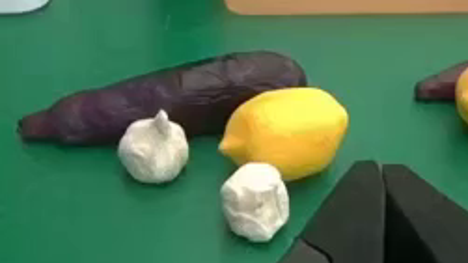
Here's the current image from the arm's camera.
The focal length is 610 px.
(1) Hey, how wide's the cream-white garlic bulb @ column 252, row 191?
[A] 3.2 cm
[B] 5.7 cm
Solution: A
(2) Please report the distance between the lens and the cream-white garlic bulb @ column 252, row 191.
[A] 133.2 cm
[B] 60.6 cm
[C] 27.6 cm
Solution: C
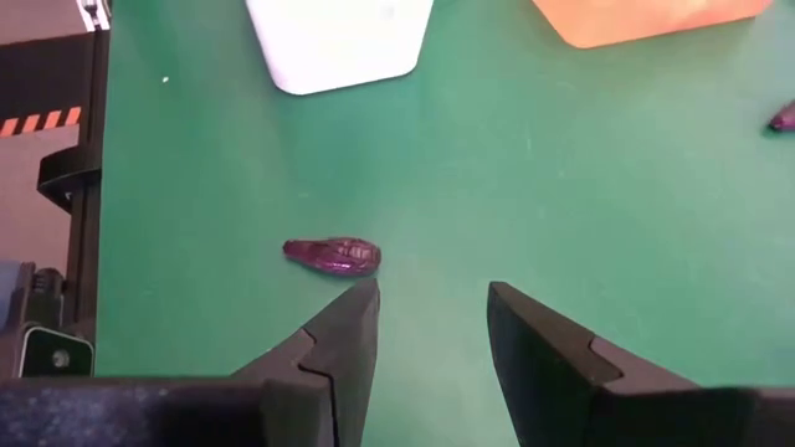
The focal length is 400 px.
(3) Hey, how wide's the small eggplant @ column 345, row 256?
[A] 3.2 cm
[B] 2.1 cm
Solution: B
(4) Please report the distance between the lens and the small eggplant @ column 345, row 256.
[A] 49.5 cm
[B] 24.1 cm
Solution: B
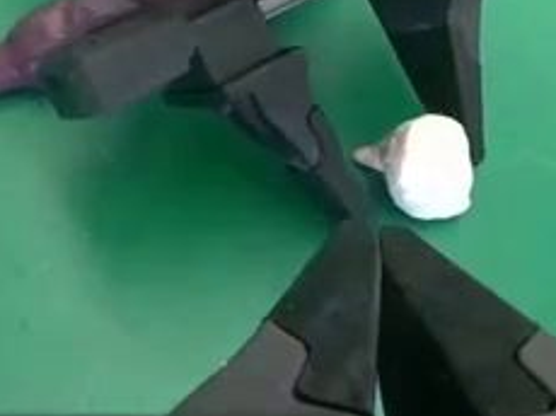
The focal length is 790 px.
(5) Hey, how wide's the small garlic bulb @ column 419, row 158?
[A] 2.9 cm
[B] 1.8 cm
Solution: A
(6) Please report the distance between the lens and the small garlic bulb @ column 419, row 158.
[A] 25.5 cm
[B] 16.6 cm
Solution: A
